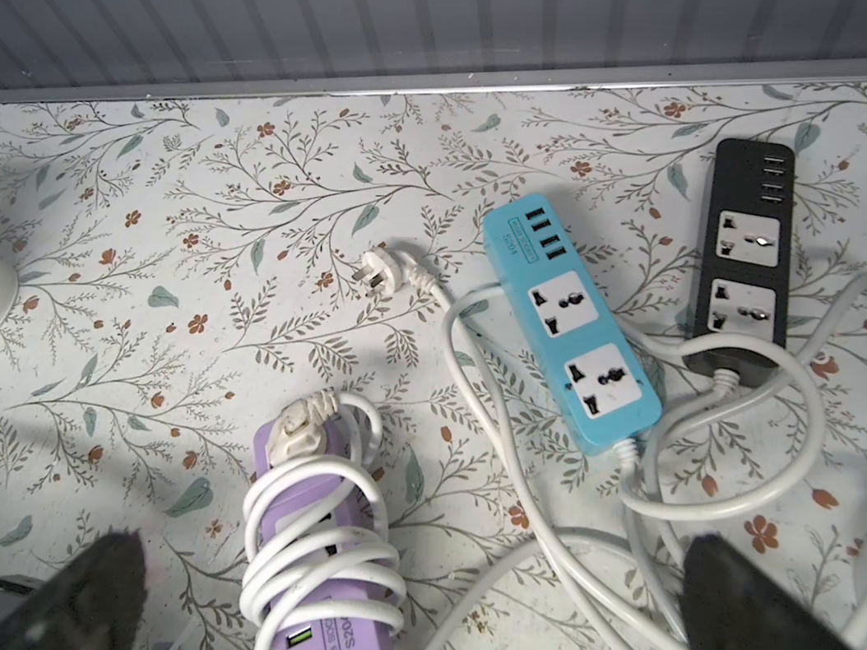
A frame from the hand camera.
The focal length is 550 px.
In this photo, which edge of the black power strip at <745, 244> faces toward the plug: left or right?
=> left
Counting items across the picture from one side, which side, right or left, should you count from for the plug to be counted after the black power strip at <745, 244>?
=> right
